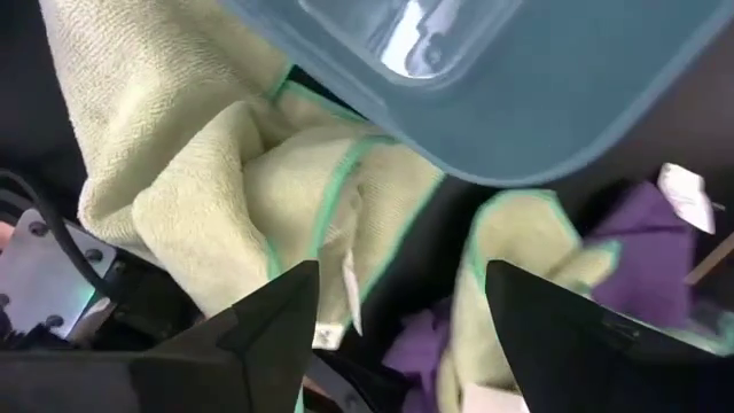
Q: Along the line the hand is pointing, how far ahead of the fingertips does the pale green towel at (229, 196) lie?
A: 63 millimetres
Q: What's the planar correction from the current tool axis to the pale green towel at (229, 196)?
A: 74 millimetres left, 4 millimetres up
